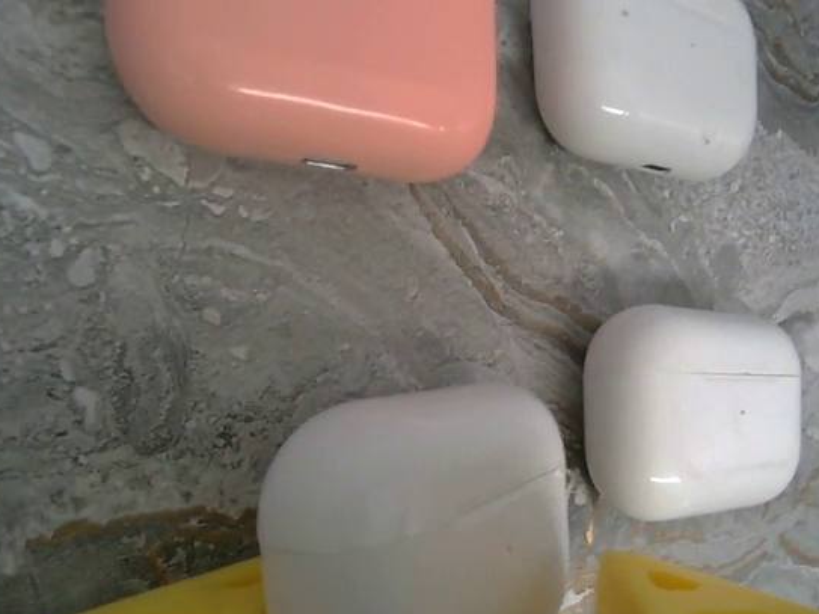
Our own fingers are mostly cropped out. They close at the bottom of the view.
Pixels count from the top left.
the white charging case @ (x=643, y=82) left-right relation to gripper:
right
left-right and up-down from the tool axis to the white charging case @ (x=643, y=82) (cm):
right by 4, up by 7
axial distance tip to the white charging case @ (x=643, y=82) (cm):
6
